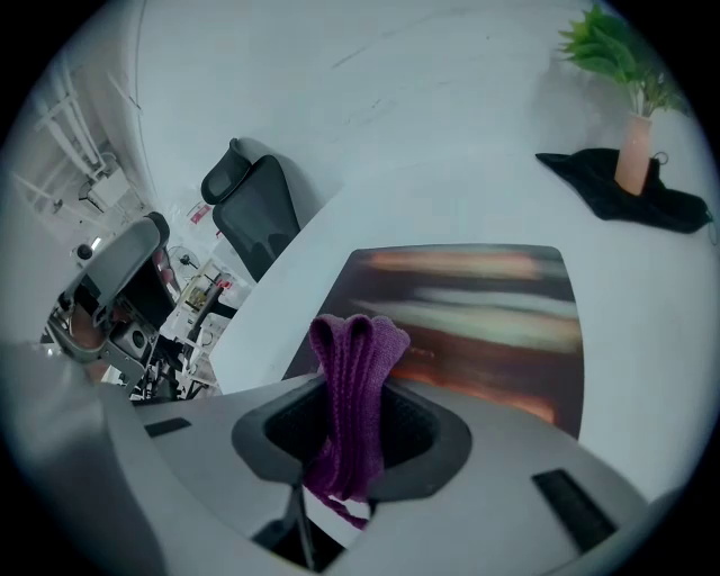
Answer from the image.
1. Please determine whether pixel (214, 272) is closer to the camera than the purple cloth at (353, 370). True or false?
False
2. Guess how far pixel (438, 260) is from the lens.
0.163 m
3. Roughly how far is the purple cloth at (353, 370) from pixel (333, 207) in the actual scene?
0.426 m
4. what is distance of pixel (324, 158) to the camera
0.451 m
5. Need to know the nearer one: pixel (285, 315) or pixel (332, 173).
Pixel (285, 315)
